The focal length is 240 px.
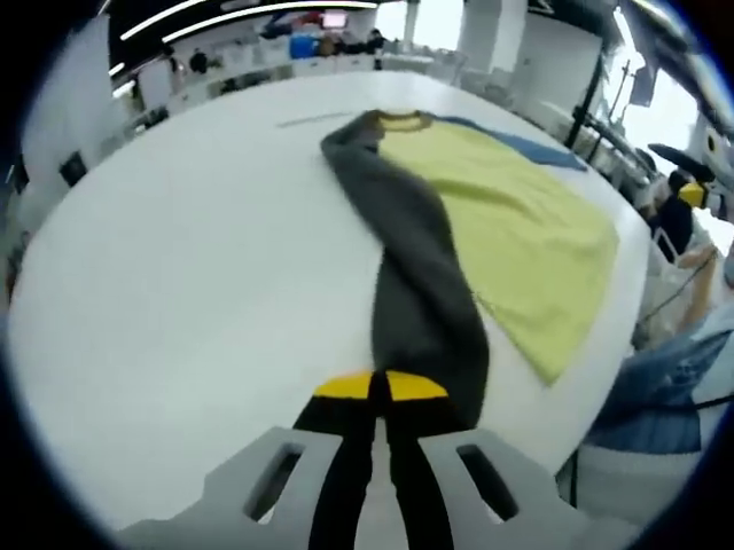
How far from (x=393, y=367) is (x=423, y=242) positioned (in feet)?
0.32

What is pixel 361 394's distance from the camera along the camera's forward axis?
3.43 inches

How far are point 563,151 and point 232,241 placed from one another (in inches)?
30.14

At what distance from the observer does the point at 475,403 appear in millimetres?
120

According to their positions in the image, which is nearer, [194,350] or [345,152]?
[194,350]

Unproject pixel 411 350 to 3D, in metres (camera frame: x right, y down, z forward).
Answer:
(0.018, 0.044, 0.125)

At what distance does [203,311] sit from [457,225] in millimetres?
232

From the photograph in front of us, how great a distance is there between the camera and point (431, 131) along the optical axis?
0.36 metres

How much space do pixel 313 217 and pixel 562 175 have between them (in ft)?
1.54

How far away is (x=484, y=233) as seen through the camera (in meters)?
0.22

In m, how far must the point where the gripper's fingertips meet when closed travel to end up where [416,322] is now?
0.04

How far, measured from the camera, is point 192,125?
42.4cm

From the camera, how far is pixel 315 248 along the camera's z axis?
7.68 inches

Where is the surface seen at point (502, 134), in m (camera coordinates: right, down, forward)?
(0.279, -0.295, 0.427)

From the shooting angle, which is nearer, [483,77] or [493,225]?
[493,225]

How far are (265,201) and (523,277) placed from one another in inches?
10.25

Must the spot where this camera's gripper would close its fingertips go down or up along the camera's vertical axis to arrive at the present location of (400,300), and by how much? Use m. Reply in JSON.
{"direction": "up", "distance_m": 0.030}

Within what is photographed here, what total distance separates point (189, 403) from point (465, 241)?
0.26 meters

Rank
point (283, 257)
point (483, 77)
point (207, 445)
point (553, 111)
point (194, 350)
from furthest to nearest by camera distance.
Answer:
1. point (483, 77)
2. point (553, 111)
3. point (283, 257)
4. point (194, 350)
5. point (207, 445)

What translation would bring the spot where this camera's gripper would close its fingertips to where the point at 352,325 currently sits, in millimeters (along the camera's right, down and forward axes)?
(-13, -13, 33)

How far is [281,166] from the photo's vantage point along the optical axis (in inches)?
10.67

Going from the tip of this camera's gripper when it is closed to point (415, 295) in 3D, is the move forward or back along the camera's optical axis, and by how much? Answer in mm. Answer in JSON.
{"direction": "forward", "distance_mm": 30}

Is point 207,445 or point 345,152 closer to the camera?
point 207,445

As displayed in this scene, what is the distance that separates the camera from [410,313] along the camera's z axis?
142mm

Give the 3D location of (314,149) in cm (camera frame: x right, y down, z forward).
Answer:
(-8.5, -16.4, 30.0)

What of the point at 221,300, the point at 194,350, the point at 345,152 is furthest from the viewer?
the point at 345,152

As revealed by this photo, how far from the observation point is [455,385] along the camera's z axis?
0.395 ft
